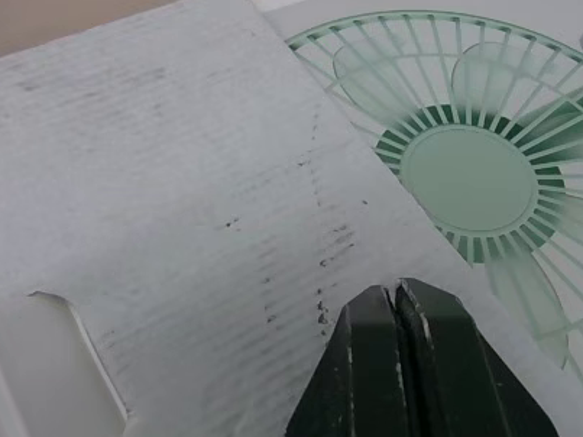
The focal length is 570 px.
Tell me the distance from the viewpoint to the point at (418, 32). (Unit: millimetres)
145 millimetres

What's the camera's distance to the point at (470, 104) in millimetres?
131 millimetres

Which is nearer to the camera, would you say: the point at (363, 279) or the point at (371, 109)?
The point at (363, 279)

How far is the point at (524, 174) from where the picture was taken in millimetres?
121 millimetres

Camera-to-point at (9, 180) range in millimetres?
117 millimetres

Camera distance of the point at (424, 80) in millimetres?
135 millimetres

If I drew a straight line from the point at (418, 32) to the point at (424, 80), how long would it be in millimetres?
18 millimetres

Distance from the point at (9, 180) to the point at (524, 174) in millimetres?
108 millimetres

